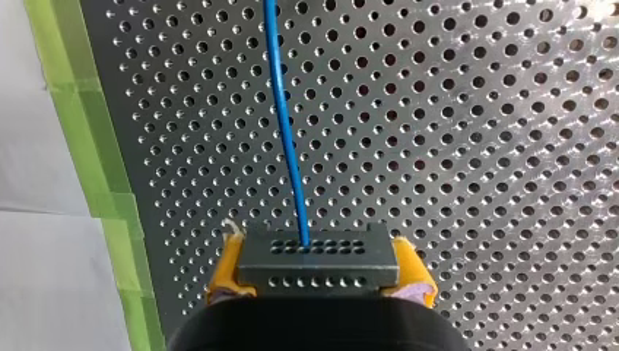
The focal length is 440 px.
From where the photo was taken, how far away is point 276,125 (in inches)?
13.75

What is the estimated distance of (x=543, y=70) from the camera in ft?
0.981

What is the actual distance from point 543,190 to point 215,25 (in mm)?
274

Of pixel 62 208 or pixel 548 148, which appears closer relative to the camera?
pixel 548 148

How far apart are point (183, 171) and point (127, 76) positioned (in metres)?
0.089

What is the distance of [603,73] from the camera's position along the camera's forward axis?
294 millimetres

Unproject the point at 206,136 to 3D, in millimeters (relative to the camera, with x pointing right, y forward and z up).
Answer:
(-87, 367, 43)

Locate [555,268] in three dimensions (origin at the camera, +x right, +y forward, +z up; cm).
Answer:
(19.6, 35.4, -6.4)

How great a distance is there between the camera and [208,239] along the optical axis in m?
0.406

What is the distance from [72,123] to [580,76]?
399mm

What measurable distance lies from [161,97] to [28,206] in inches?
7.69

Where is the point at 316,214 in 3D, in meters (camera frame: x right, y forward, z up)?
(0.004, 0.375, -0.023)

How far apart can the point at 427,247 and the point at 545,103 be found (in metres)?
0.141

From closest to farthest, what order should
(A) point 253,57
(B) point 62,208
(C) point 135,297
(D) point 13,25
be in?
(A) point 253,57 → (D) point 13,25 → (B) point 62,208 → (C) point 135,297

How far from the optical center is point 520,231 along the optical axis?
34.7 cm

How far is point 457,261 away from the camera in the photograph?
1.205 ft

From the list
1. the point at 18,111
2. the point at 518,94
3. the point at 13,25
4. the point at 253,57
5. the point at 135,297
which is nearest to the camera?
the point at 518,94

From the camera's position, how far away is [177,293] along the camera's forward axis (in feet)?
1.439

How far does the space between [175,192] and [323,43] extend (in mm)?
184

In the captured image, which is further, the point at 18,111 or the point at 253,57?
the point at 18,111

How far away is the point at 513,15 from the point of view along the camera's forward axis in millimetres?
291

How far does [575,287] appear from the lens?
1.172 feet
